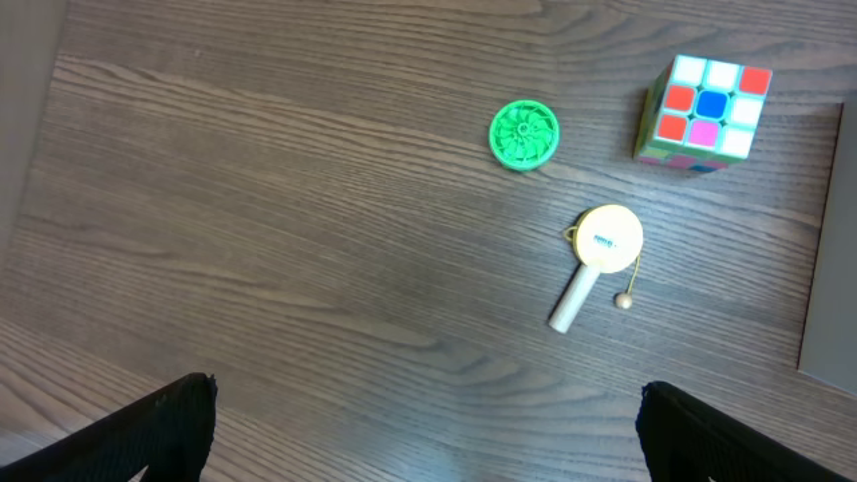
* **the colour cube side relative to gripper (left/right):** right
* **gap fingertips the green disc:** 26.7 cm
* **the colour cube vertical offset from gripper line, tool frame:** up 3.8 cm
